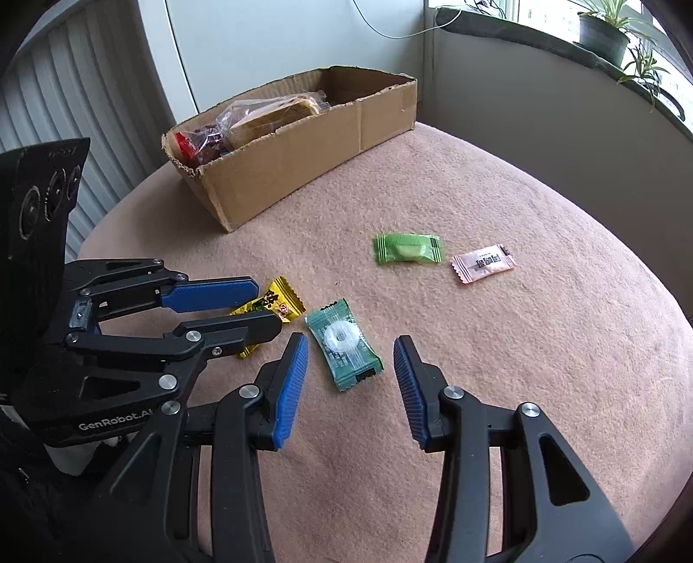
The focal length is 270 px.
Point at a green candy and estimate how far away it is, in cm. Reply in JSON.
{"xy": [352, 360], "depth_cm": 13.2}
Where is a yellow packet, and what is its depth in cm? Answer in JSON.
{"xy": [280, 298], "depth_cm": 15.4}
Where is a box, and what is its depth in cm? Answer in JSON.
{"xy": [374, 104], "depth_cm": 21.2}
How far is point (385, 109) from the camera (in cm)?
22.8
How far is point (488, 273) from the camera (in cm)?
16.2
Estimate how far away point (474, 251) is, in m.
0.171
